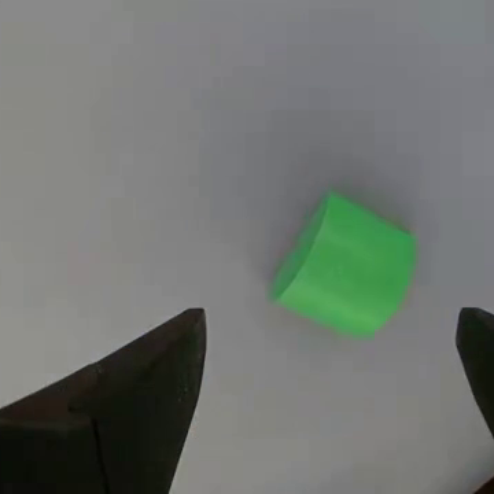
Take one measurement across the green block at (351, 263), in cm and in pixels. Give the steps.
Actual span ≈ 3.6 cm
Edge pixels: (320, 323), (377, 216)
Span in pixels = √((377 - 320)² + (323 - 216)²) = 121 px
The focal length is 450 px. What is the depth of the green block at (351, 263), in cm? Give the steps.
Depth = focal length × actual span / span in pixels = 450 × 3.6 / 121 = 13.4 cm
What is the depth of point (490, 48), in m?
0.115
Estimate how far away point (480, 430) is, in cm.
17.8
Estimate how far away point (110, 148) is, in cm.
12.8
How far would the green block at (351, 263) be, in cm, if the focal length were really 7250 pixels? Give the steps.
Depth = focal length × actual span / span in pixels = 7250 × 3.6 / 121 = 215.7 cm
